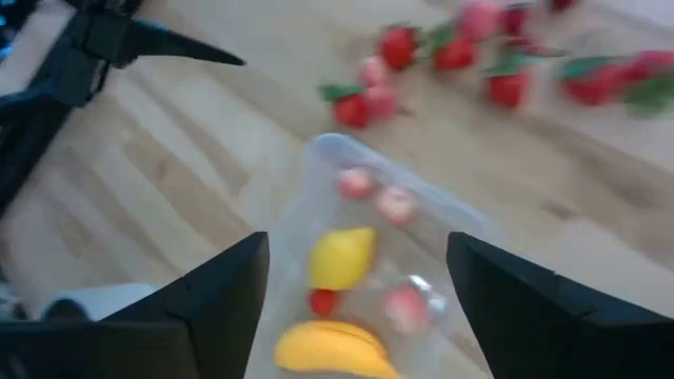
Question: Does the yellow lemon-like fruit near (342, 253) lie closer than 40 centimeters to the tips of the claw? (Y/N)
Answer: Y

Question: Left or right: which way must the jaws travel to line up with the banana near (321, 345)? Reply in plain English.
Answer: For the banana near (321, 345), it's left.

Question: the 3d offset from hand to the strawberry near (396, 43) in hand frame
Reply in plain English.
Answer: Head 3.9 centimeters to the right, 6.8 centimeters up and 20.9 centimeters forward.

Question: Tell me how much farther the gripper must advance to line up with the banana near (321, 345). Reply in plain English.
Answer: That'd be 10.3 centimeters.

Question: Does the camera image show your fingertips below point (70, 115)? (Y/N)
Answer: Y.

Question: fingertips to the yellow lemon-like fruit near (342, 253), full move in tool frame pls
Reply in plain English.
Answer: In the gripper's own frame, the offset from the fingertips to the yellow lemon-like fruit near (342, 253) is 0.5 centimeters to the left, 8.4 centimeters down and 13.3 centimeters forward.

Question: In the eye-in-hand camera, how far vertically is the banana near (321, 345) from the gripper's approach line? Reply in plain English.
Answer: Looks like 14.6 centimeters down.

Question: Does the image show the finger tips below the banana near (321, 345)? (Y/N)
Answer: N.

